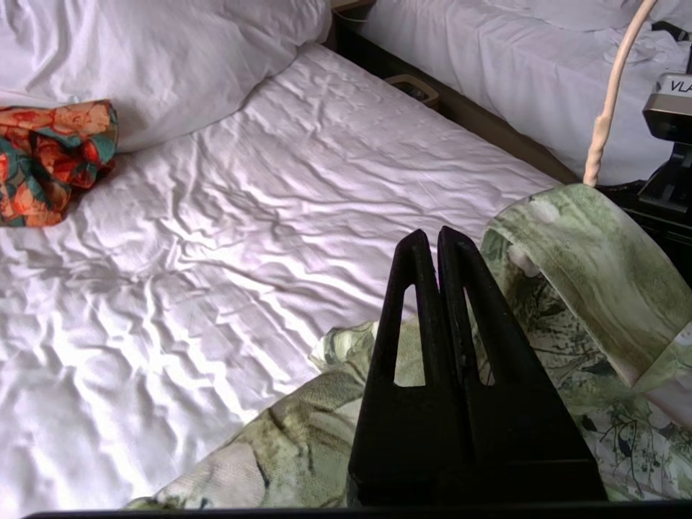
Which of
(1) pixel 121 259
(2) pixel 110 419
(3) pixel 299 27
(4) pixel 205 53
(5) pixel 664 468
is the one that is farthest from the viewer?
(3) pixel 299 27

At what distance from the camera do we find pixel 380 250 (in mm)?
721

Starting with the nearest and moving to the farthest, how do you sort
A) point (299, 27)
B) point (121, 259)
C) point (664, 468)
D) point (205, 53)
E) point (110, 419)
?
point (664, 468) → point (110, 419) → point (121, 259) → point (205, 53) → point (299, 27)

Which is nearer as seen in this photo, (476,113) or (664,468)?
(664,468)

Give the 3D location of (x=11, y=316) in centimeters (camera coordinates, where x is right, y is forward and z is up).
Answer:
(-45.8, 69.2, -8.0)

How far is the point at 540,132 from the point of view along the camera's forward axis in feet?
4.439

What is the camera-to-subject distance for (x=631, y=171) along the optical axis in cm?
117.2

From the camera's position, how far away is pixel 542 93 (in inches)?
50.79

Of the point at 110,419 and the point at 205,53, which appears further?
the point at 205,53

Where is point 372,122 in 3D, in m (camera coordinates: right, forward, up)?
(0.057, 0.971, 0.281)

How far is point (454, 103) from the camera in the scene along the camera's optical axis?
5.239 ft

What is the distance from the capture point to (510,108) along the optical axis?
1.398 metres

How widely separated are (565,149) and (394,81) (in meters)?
0.672

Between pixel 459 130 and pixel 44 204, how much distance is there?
75.2cm

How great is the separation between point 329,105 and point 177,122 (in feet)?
1.016

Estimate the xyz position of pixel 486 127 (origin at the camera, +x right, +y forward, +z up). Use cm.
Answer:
(46.9, 152.1, 43.8)

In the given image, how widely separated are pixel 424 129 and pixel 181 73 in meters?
0.490

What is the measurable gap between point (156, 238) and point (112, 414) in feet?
0.979

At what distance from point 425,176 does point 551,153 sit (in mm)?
724

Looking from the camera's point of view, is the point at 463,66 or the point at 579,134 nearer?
the point at 579,134

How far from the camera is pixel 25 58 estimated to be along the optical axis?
87.0 centimetres

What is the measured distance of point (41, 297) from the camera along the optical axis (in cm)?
71.2

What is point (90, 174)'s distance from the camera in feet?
2.877
